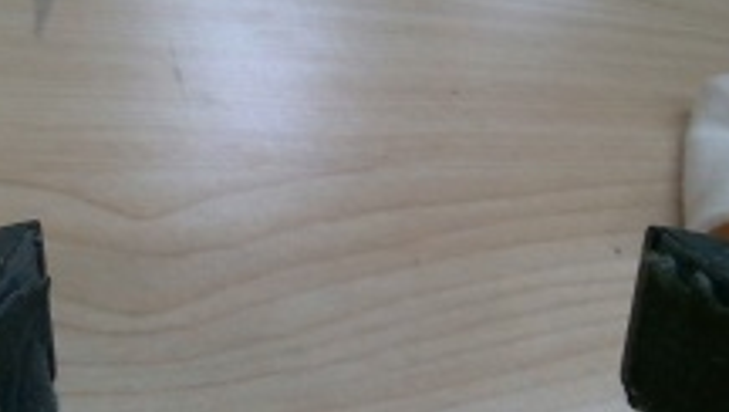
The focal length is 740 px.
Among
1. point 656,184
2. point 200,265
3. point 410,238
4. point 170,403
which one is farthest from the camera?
point 656,184

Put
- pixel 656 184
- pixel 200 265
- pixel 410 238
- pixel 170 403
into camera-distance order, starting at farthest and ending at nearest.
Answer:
1. pixel 656 184
2. pixel 410 238
3. pixel 200 265
4. pixel 170 403

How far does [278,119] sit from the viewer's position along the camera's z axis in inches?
7.31

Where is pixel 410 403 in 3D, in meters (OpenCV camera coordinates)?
(0.008, 0.037, 0.137)

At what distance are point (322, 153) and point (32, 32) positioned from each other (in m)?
0.082

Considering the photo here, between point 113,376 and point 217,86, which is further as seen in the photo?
point 217,86

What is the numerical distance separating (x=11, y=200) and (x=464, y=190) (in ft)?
0.346

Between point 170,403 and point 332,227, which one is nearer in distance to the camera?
point 170,403

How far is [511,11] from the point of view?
260 millimetres

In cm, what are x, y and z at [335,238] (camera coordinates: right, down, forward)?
(-0.7, 0.7, 16.2)

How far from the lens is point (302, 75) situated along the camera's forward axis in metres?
0.202

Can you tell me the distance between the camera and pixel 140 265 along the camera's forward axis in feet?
0.463

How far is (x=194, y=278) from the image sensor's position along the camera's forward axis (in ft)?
0.469

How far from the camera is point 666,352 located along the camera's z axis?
9.4 centimetres

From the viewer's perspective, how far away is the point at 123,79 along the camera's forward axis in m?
0.179

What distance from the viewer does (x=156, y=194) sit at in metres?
0.156

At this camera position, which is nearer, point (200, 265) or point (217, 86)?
point (200, 265)

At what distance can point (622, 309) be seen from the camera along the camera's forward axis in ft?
0.564

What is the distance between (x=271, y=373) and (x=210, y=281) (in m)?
0.023

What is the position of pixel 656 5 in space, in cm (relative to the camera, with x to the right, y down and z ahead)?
(10.8, -7.4, 29.5)

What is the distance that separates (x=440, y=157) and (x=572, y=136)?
0.149 ft

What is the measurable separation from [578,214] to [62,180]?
12.5 cm

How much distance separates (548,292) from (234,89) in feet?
0.300
